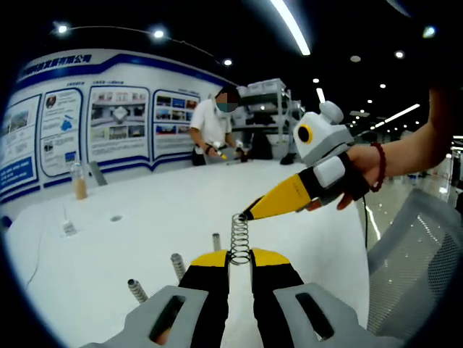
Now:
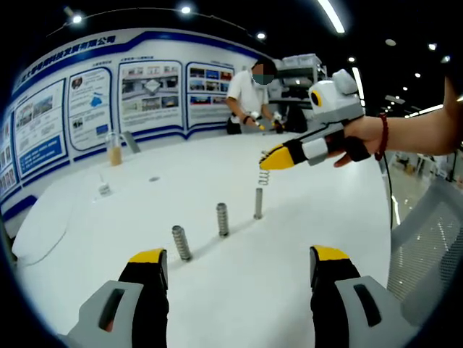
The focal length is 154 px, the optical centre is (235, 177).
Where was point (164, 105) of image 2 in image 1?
[131, 134]
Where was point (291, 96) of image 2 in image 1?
[255, 123]
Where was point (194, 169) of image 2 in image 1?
[155, 207]
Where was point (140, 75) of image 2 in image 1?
[109, 100]
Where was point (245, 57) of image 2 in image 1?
[211, 85]
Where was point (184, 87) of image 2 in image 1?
[150, 116]
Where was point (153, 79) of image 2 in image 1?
[121, 106]
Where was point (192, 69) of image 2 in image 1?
[159, 98]
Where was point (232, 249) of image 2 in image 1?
hidden
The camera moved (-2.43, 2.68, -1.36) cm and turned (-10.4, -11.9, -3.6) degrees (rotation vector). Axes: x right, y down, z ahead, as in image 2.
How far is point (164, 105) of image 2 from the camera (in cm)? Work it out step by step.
In image 1: (131, 134)
Lens distortion: too large to triangulate
Depth by eye ~ 183.7 cm
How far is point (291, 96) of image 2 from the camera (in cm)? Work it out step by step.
In image 1: (255, 123)
Lens distortion: too large to triangulate
Depth by eye ~ 205.7 cm
